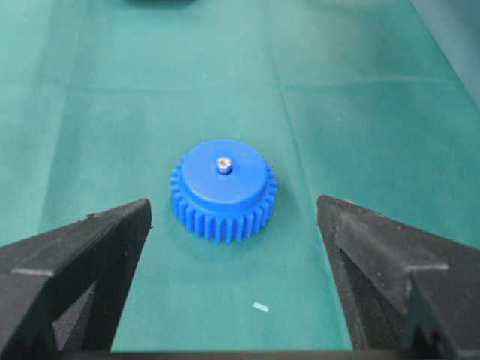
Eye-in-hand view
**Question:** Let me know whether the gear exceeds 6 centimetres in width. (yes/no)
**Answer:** yes

